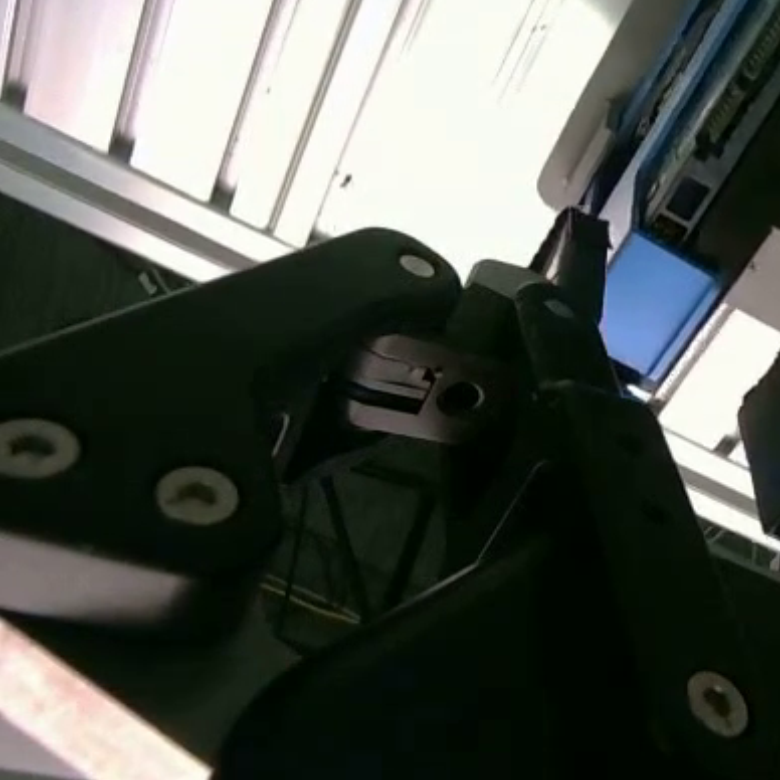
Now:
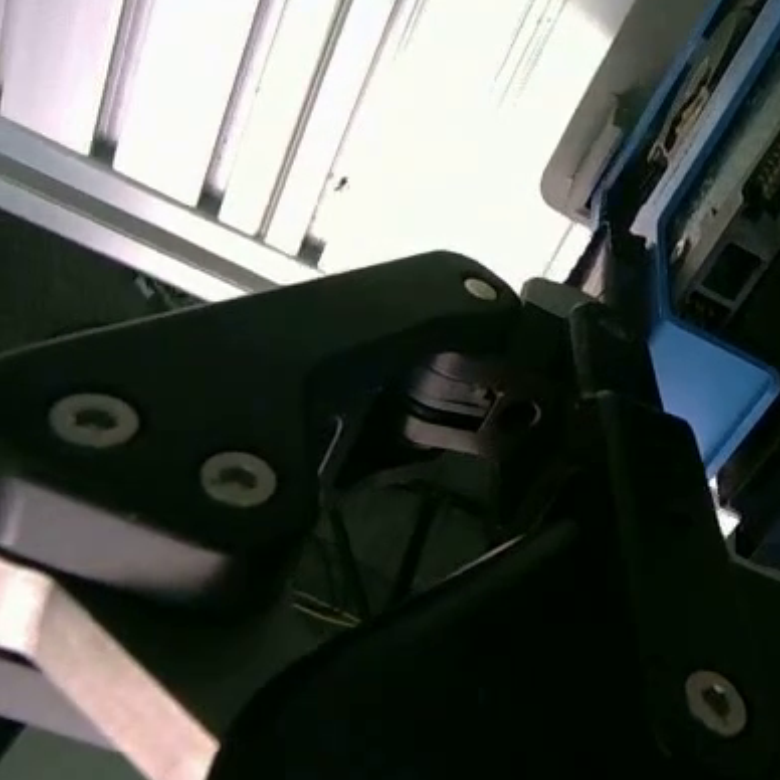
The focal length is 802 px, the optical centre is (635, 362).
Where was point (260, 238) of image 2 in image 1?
[269, 232]
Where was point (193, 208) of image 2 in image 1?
[206, 203]
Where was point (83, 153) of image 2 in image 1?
[102, 151]
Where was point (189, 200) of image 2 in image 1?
[203, 195]
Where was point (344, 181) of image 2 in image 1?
[349, 178]
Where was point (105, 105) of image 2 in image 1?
[124, 105]
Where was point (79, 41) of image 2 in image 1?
[100, 44]
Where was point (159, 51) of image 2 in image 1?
[176, 54]
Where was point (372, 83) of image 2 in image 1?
[377, 85]
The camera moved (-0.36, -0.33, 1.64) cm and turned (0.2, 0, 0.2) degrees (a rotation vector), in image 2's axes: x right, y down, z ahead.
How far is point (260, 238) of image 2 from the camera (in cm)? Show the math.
Same point in image 1: (269, 232)
Lens distortion: small
Without the rotation = (269, 232) rotated by (-0.2, 0, -0.2) degrees = (269, 236)
Disparity in x = 269 - 260 = 9 px, too small to triangulate
Estimated depth ~ 30.8 cm
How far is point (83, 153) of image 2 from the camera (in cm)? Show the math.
Same point in image 1: (102, 151)
Lens distortion: too large to triangulate
Estimated depth ~ 29.0 cm
